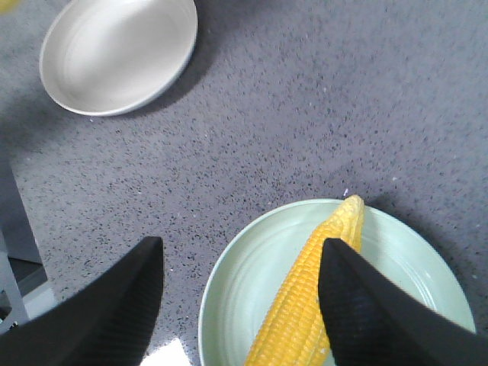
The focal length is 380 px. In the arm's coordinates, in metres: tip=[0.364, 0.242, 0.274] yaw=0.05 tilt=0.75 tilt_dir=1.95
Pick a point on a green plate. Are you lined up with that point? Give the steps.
Green plate: pixel (252, 268)
Spot straight below the gripper: (304, 284)
Error right in the picture ~ -0.046 m
Error up in the picture ~ 0.013 m
Picture right, in the arm's axes = (cos(yaw), sin(yaw)) = (cos(0.05), sin(0.05)) = (0.999, 0.050)
Picture up, in the arm's axes = (-sin(yaw), cos(yaw)) = (-0.050, 0.999)
Move = error right * picture right + error up * picture up = -0.046 * (0.999, 0.050) + 0.013 * (-0.050, 0.999) = (-0.047, 0.011) m
Goal = tip + move = (0.364, 0.242) + (-0.047, 0.011) = (0.317, 0.253) m
Length of the move = sqrt((-0.047)**2 + 0.011**2) = 0.048 m
Lined up (within 0.02 m)? 0.048 >= 0.02, so no
